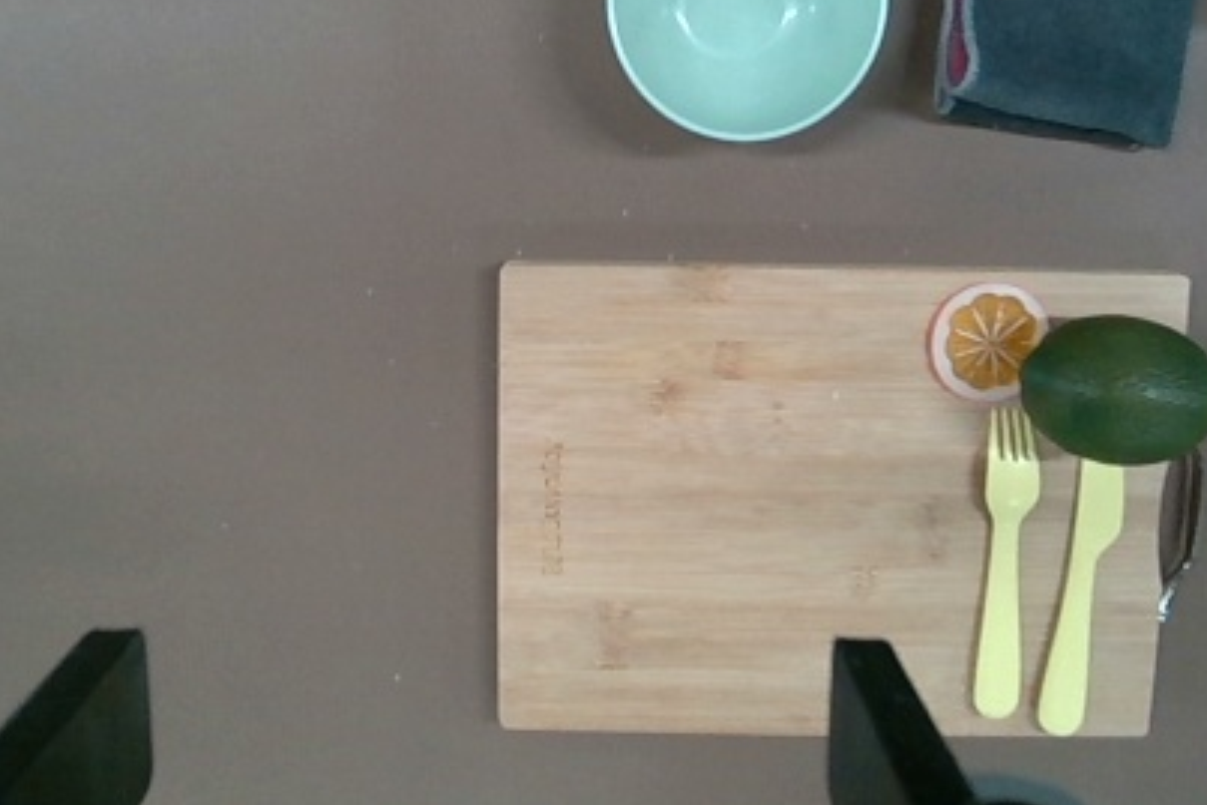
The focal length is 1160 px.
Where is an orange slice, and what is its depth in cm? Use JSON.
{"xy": [983, 327], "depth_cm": 54.6}
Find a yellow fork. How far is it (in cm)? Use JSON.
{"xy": [1010, 486], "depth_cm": 55.1}
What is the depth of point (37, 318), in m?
0.572
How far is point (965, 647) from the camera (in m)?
0.571
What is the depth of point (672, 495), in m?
0.563
